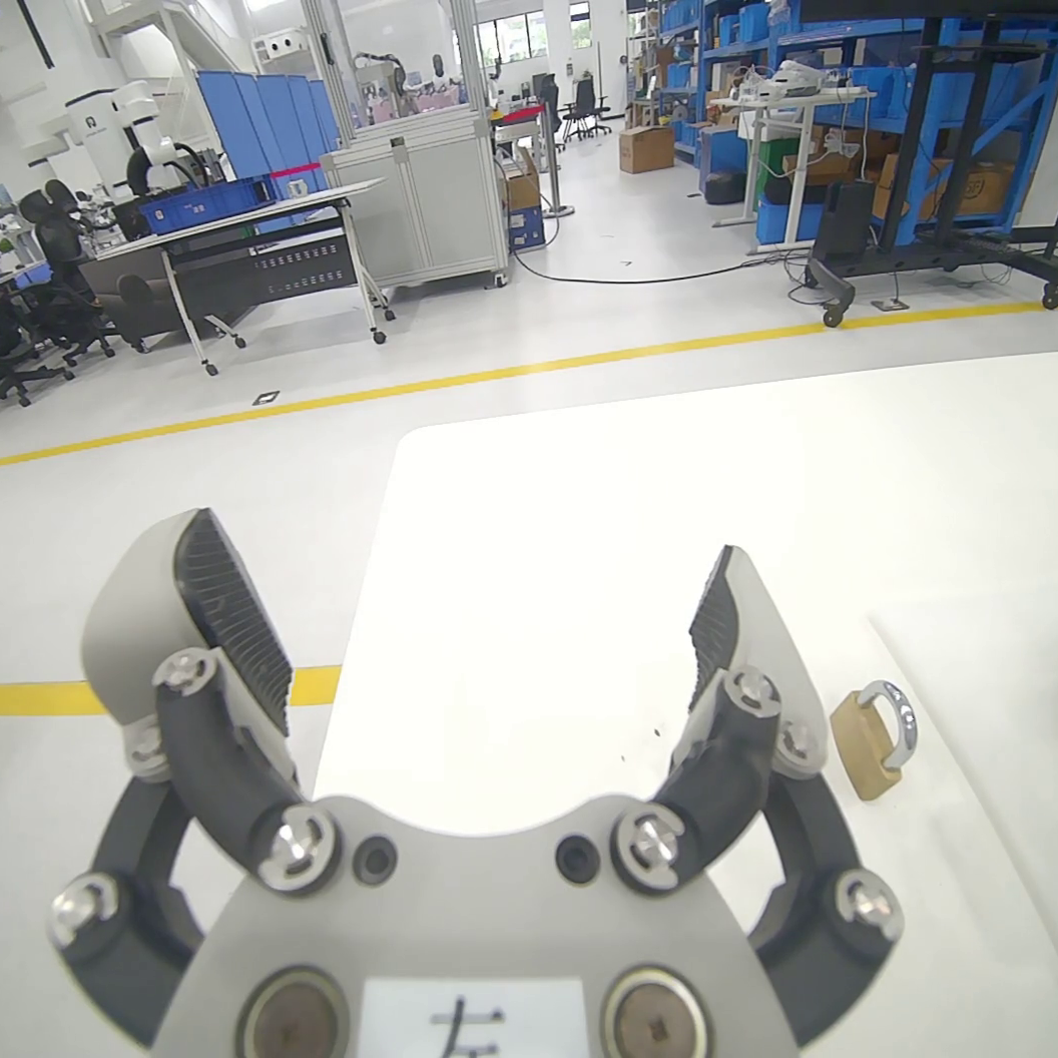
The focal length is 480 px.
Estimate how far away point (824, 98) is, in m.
2.208
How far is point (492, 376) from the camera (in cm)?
221.4
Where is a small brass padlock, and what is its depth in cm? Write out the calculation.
Pixel: (866, 750)
Edges: (857, 692), (898, 781)
Apparent size = sqrt((898 - 857)^2 + (781 - 692)^2) = 98 px
Actual size ≈ 4.3 cm
Depth = focal length * actual size / apparent size = 480 * 4.3 / 98 = 21.1 cm
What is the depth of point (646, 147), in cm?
492.5
